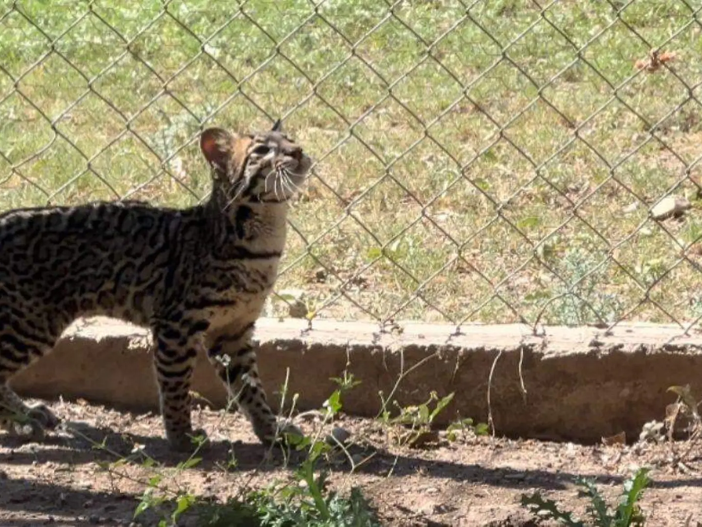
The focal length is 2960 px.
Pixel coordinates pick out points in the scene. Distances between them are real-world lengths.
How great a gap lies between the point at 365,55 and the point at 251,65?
0.72 meters

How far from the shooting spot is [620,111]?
1658 centimetres

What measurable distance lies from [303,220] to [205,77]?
14.7 feet

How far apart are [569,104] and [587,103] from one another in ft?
0.34

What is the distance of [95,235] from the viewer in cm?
1022

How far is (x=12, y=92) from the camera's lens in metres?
12.0

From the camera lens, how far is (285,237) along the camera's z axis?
411 inches

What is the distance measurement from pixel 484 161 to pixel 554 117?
1151 mm

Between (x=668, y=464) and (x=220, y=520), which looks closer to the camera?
(x=220, y=520)

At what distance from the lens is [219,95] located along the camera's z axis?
1755cm

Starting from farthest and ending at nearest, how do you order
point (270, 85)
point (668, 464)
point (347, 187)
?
point (270, 85)
point (347, 187)
point (668, 464)

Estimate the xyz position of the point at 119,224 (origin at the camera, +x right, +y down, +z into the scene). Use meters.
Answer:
(-0.80, -0.14, 10.29)

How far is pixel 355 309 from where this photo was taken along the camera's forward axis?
12.1m

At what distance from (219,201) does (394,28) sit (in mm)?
9415

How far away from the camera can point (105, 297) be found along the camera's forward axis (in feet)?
33.5

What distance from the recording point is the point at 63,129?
1668cm

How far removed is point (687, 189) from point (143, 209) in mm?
4841

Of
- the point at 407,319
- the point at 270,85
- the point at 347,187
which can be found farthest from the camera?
the point at 270,85

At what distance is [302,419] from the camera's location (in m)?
10.6

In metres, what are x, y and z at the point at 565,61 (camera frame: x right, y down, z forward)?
(1.32, -1.25, 18.32)

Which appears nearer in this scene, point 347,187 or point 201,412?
point 201,412

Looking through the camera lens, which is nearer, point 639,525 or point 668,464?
point 639,525

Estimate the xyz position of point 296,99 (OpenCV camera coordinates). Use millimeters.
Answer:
(-317, -959, 17325)
